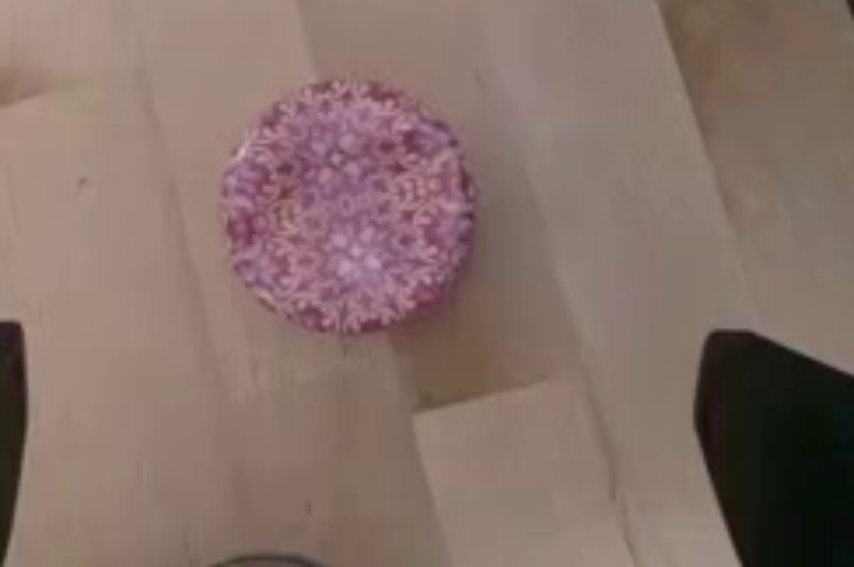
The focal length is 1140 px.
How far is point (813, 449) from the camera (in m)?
0.088
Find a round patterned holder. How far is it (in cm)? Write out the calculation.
Pixel: (348, 190)
Opposite edges: (222, 208), (474, 208)
Apparent span = 474 - 222 = 252 px
Actual span: about 6.0 cm
Depth = focal length * actual span / apparent span = 1140 * 6.0 / 252 = 27.1 cm
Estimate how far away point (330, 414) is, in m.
0.306
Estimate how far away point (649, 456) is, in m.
0.290
